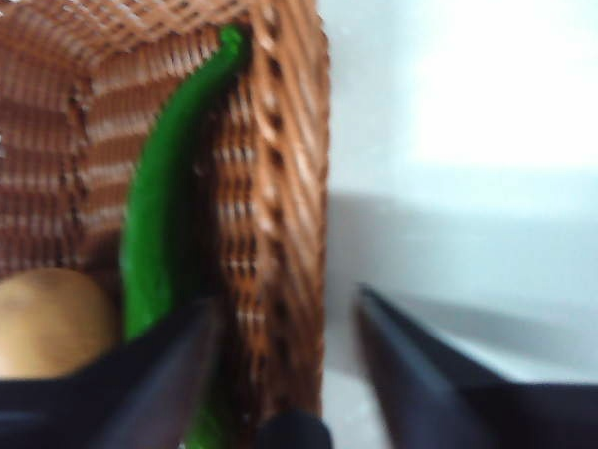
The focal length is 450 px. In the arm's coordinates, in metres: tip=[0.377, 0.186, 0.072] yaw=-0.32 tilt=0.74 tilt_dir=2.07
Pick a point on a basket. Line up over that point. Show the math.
Basket: at (77, 55)
Where the gripper would land: (291, 316)
Offset right in the picture: about -0.141 m
Offset up in the picture: about 0.116 m
Picture right, in the arm's axes = (cos(yaw), sin(yaw)) = (cos(-0.32), sin(-0.32)) = (0.949, -0.315)
Picture up, in the arm's axes = (-sin(yaw), cos(yaw)) = (0.315, 0.949)
Move = offset right * picture right + offset up * picture up = -0.141 * (0.949, -0.315) + 0.116 * (0.315, 0.949) = (-0.097, 0.154) m
New position = tip + move = (0.377, 0.186) + (-0.097, 0.154) = (0.280, 0.340) m
Length of the move = sqrt((-0.097)^2 + 0.154^2) = 0.182 m
Lined up before the move (within 0.02 m)? 0.182 >= 0.02, so no
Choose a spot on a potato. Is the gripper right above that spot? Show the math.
Potato: at (44, 322)
Where the gripper would land: (291, 316)
Offset right in the picture: about -0.091 m
Offset up in the picture: about -0.007 m
Picture right, in the arm's axes = (cos(yaw), sin(yaw)) = (cos(-0.32), sin(-0.32)) = (0.949, -0.315)
Picture up, in the arm's axes = (-sin(yaw), cos(yaw)) = (0.315, 0.949)
Move = offset right * picture right + offset up * picture up = -0.091 * (0.949, -0.315) + (-0.007) * (0.315, 0.949) = (-0.089, 0.022) m
New position = tip + move = (0.377, 0.186) + (-0.089, 0.022) = (0.288, 0.208) m
Length of the move = sqrt((-0.089)^2 + 0.022^2) = 0.092 m
Lined up (within 0.02 m)? 0.092 >= 0.02, so no
